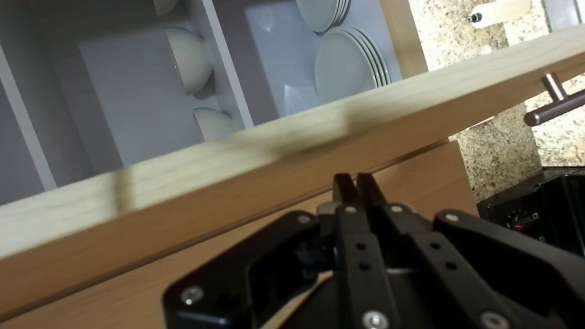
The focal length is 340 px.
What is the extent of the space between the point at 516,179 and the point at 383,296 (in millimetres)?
1236

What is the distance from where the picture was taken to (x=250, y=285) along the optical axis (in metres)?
0.09

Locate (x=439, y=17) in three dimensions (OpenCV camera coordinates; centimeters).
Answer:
(44.0, -45.1, 102.1)

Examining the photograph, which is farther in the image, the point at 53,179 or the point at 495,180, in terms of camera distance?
the point at 495,180

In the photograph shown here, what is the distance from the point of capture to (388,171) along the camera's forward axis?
1.990ft

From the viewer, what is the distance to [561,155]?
105.7 cm

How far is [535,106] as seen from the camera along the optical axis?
42.61 inches

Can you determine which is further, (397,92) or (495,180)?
(495,180)

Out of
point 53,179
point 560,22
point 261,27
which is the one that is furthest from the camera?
point 560,22

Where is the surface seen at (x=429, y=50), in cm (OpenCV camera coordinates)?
(40.9, -34.6, 101.6)

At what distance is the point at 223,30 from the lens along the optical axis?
32.18 inches

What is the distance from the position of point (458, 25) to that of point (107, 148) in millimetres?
1047

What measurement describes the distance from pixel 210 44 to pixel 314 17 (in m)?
0.28

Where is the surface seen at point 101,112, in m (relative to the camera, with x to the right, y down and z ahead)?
(-0.424, -0.115, 0.738)

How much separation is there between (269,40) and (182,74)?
0.921ft

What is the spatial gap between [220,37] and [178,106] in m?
0.25

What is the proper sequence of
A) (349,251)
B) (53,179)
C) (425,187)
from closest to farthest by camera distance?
(349,251) < (53,179) < (425,187)

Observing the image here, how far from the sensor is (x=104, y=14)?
73.6 centimetres

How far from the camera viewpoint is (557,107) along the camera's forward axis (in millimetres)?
254

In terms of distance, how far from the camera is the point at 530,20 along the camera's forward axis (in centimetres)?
101.3

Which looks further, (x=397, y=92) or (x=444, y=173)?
(x=444, y=173)

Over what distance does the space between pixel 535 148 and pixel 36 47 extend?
139.5 cm

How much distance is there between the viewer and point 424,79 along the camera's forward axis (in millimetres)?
180
